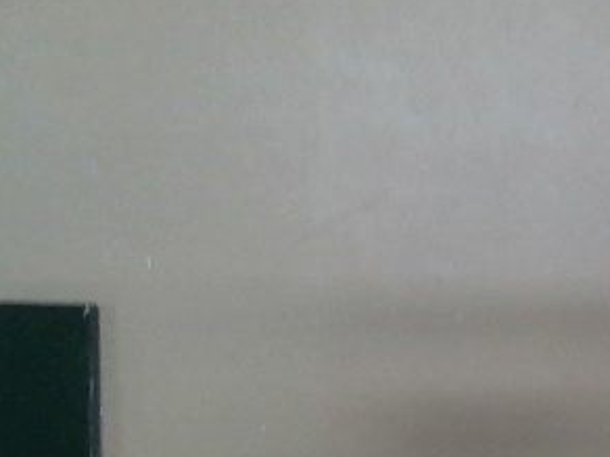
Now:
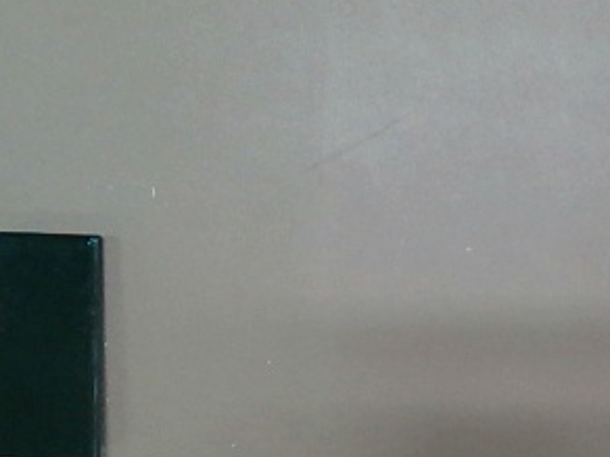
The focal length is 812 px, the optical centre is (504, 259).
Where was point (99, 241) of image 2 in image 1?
[95, 309]
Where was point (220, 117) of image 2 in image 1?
[215, 188]
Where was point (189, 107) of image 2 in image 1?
[184, 178]
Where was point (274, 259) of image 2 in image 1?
[269, 327]
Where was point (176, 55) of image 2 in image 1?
[171, 127]
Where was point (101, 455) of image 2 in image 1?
out of view
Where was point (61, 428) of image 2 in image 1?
out of view
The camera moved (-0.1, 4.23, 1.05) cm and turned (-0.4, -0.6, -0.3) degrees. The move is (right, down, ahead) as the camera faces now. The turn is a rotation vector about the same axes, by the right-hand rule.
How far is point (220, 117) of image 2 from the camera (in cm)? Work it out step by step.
In image 1: (215, 188)
Lens distortion: small
Corrected for the turn = (215, 188) rotated by (0.4, 0.6, 0.3) degrees = (225, 181)
Shift in y = 181 - 117 = 64 px
Pixels from centre = 181 - 259 = -78 px
Depth = (focal length × move down - pixels from centre × move ahead) / shift = (812 × 4.23 - (-78) × 1.05) / 64 = (3434.76 - (-81.9)) / 64 = 3516.66 / 64 = 54.9 cm
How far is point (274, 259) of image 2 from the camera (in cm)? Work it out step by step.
In image 1: (269, 327)
Lens distortion: small
Corrected for the turn = (269, 327) rotated by (0.4, 0.6, 0.3) degrees = (278, 320)
Shift in y = 320 - 259 = 61 px
Pixels from centre = 320 - 259 = 61 px
Depth = (focal length × move down - pixels from centre × move ahead) / shift = (812 × 4.23 - 61 × 1.05) / 61 = (3434.76 - 64.05) / 61 = 3370.71 / 61 = 55.3 cm
